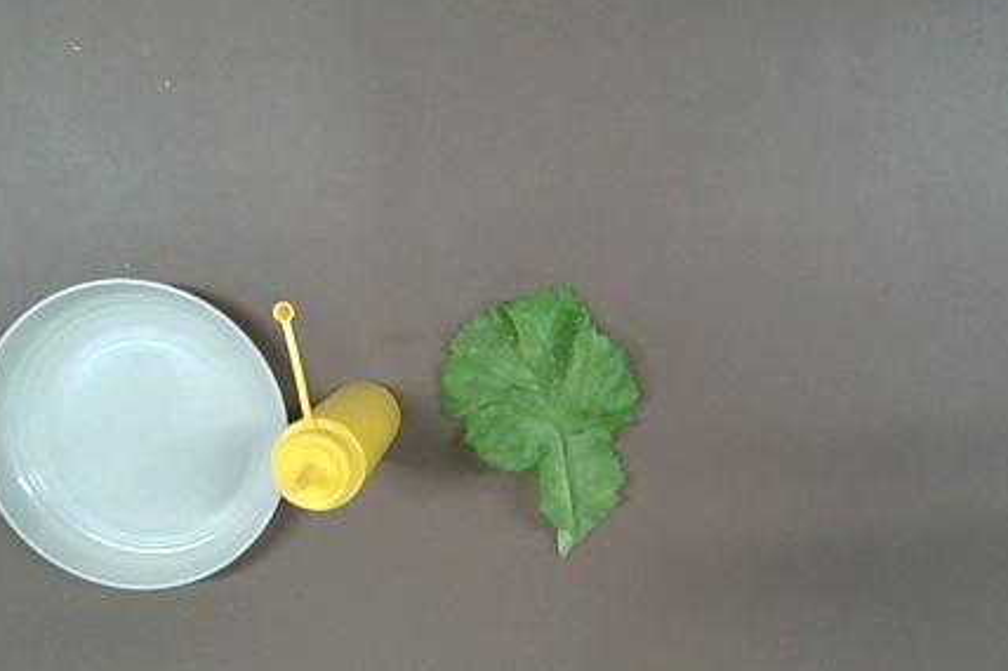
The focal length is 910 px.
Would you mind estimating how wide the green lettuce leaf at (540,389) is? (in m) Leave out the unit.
0.141

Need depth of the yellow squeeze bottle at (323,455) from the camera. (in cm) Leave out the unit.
43.8

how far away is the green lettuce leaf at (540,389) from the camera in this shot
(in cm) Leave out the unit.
56.8

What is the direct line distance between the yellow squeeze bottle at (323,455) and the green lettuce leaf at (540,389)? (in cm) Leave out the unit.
17.2

